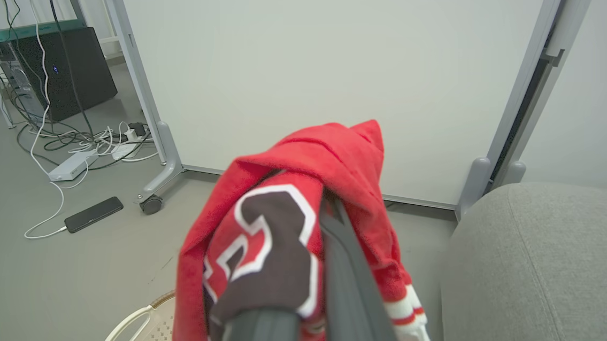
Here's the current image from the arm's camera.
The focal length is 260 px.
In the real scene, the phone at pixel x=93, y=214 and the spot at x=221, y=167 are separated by 17.0 in, point to point.
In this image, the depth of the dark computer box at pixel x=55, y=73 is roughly 55.9 in.
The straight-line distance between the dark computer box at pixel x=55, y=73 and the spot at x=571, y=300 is 83.1 in.
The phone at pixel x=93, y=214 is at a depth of 33.6 in.
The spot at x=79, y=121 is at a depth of 60.0 in.
